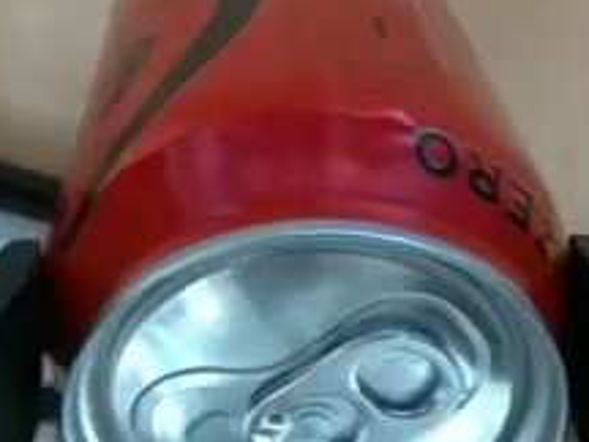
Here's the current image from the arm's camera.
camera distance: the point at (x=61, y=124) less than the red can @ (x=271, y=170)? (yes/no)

No

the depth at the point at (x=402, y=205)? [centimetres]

Maybe 8.3 centimetres.

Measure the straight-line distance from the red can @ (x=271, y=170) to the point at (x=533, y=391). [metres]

0.035 metres or so.

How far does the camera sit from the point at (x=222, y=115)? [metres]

About 0.087 metres.

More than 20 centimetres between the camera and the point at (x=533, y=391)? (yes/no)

No

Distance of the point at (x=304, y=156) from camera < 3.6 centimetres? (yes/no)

No

